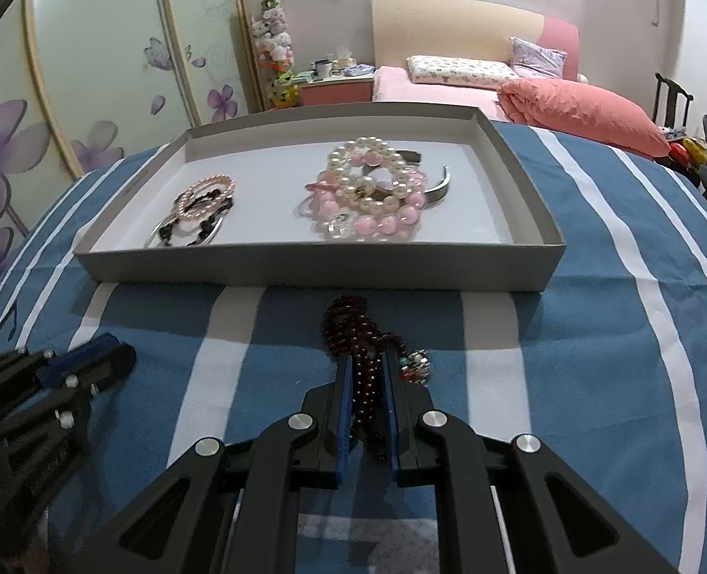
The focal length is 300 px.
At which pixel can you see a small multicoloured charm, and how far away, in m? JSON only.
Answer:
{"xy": [417, 363], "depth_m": 0.126}

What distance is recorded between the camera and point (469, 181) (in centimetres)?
21.0

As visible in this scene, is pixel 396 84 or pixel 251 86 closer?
pixel 396 84

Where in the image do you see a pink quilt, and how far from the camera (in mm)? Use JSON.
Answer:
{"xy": [580, 109], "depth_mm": 716}

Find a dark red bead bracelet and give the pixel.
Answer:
(358, 341)

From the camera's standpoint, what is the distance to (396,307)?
14.6 centimetres

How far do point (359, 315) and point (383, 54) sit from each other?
211.5 cm

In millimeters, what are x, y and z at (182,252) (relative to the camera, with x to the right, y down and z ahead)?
(-90, -18, 142)

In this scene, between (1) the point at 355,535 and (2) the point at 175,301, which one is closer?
(1) the point at 355,535

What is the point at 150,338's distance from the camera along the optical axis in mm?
148

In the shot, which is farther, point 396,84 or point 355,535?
point 396,84

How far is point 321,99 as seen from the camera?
164.6cm

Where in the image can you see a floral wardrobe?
(71, 89)

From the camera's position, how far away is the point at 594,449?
0.09 metres

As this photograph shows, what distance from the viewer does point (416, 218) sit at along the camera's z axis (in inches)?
6.71

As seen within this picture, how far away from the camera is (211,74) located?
1.28 m

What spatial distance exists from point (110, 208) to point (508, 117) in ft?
4.57

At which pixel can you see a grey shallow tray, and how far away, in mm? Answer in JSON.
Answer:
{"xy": [318, 267], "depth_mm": 142}

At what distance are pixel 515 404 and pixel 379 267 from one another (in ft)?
0.28

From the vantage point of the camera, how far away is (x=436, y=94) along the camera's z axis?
1.23 meters

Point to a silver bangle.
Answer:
(440, 188)

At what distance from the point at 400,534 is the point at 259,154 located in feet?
1.02

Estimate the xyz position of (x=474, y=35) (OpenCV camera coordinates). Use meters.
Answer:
(0.762, -1.641, 1.352)
